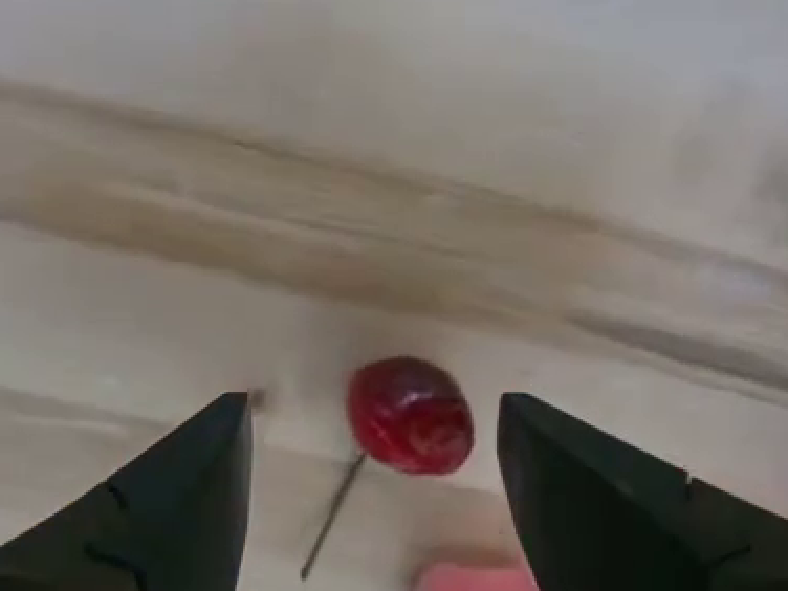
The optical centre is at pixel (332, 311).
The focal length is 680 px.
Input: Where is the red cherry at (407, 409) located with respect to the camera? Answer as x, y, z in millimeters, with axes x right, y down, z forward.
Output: (14, 18, 116)
